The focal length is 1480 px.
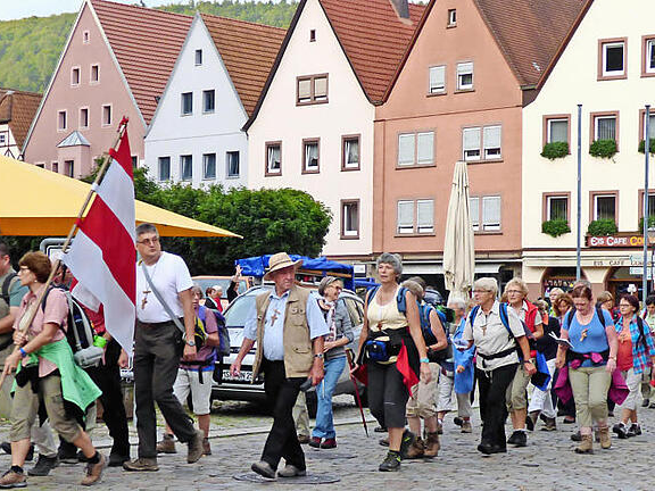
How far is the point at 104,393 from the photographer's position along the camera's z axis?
40.4ft

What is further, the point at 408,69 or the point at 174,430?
the point at 408,69

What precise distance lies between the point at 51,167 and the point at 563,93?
2762 cm

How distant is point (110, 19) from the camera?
6951 centimetres

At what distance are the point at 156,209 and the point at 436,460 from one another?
6.66 metres

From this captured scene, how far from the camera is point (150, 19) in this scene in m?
72.0

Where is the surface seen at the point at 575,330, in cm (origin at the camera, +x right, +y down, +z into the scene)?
(257, 88, 1532)

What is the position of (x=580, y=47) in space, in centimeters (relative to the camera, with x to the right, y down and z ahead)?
(896, -702, 5233)

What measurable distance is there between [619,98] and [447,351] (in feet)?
125

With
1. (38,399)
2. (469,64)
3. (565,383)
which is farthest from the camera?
(469,64)

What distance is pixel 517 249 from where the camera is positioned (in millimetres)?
53208

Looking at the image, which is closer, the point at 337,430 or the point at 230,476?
the point at 230,476

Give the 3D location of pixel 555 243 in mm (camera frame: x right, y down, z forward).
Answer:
(8065, -60, 52284)

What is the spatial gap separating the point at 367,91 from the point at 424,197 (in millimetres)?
5042

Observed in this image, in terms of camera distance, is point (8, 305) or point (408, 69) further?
point (408, 69)

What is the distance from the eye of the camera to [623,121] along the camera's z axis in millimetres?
51122

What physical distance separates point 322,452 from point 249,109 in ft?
159

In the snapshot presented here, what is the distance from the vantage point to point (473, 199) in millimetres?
54472

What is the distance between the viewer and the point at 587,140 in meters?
51.7

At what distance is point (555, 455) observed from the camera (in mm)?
14683

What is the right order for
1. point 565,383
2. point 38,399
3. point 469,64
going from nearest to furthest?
point 38,399 < point 565,383 < point 469,64

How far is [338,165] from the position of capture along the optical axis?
57.9 meters

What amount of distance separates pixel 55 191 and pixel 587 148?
1471 inches
